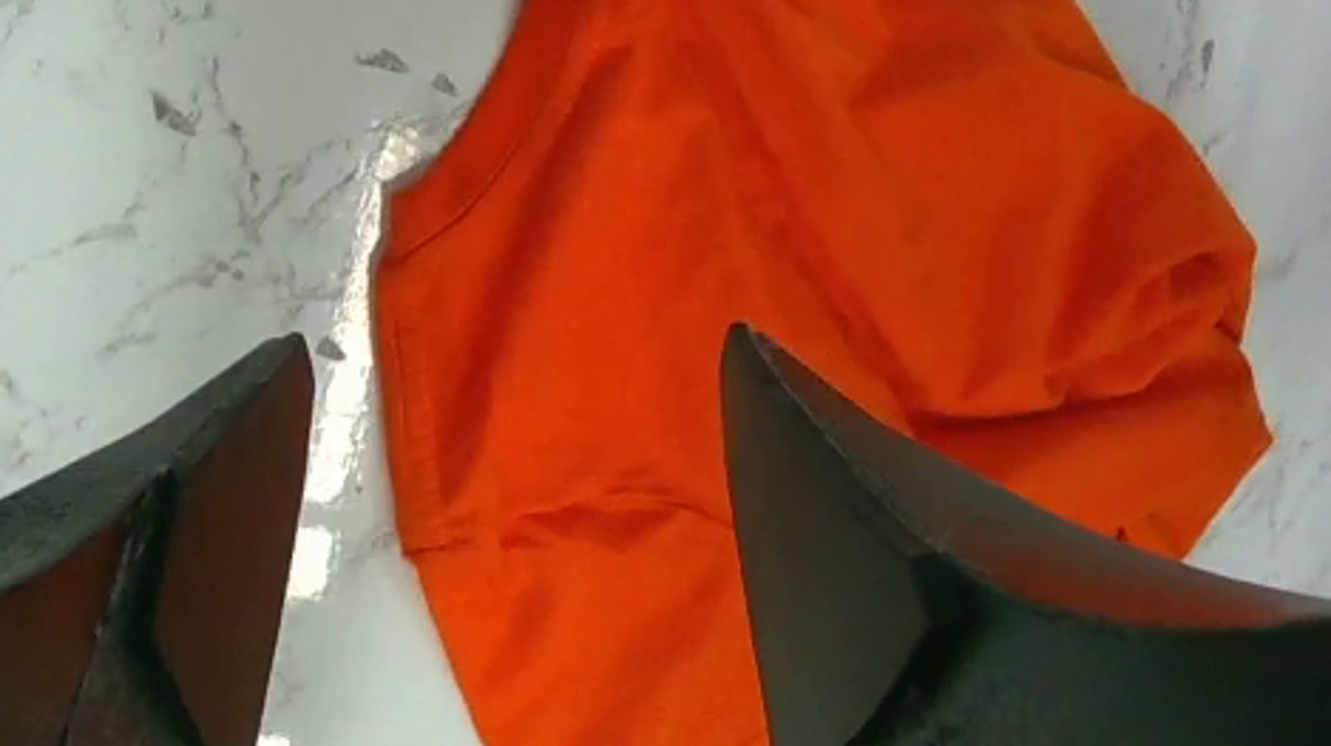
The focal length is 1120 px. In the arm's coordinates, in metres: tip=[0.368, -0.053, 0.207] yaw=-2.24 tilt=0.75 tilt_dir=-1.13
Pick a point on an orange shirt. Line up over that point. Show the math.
Orange shirt: pixel (515, 477)
Going straight down, the gripper lands at: (263, 152)
Offset right in the image ≈ 0.068 m
Offset up in the image ≈ -0.103 m
Image right, in the arm's axes = (cos(yaw), sin(yaw)) = (cos(-2.24), sin(-2.24)) = (-0.620, -0.784)
Image up, in the arm's axes = (-sin(yaw), cos(yaw)) = (0.784, -0.620)
Move = offset right · image right + offset up · image up = 0.068 · (-0.620, -0.784) + (-0.103) · (0.784, -0.620) = (-0.123, 0.011) m
Target = tip + move = (0.368, -0.053) + (-0.123, 0.011) = (0.245, -0.042) m
Length of the move = √((-0.123)² + 0.011²) = 0.123 m
Lined up already (within 0.02 m)? 0.123 ≥ 0.02, so no
